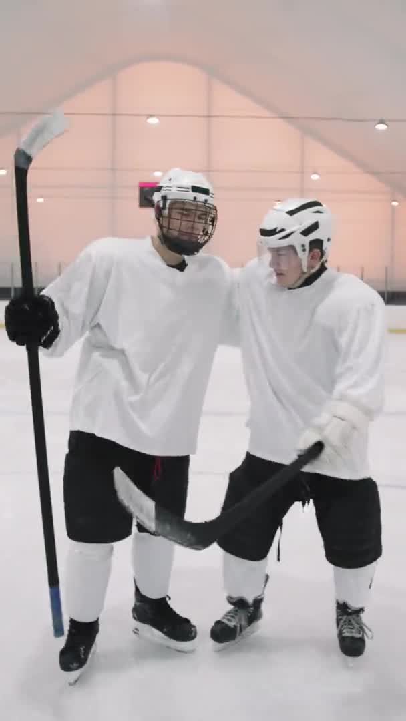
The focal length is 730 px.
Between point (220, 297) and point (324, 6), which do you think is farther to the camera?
point (324, 6)

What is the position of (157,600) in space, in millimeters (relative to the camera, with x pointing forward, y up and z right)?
(1616, -534, -102)

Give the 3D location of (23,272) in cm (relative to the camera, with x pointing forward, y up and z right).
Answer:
(135, 16, -33)

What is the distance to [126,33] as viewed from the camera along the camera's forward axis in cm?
932

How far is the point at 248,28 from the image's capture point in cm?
829

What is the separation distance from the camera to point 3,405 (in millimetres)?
3891

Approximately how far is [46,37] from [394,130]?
427 cm

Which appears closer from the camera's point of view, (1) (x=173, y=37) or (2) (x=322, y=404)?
(2) (x=322, y=404)

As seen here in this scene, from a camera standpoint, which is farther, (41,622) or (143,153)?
(143,153)

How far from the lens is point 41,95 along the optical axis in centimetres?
947

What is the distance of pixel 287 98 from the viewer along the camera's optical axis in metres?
9.52

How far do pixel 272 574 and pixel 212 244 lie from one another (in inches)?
357

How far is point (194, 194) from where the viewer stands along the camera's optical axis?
4.75 ft

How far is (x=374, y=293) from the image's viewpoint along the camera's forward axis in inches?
56.8

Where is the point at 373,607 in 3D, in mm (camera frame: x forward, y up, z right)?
(1754, -597, 412)

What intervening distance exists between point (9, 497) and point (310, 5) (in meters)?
6.45

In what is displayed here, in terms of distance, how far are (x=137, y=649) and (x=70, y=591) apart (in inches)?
8.4

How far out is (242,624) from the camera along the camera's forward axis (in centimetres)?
159

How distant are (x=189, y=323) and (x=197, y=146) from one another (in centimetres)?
964

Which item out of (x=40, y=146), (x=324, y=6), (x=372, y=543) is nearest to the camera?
(x=40, y=146)

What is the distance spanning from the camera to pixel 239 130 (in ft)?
35.2

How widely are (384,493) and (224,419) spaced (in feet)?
4.01

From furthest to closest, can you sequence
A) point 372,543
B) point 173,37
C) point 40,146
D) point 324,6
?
point 173,37 > point 324,6 > point 372,543 > point 40,146
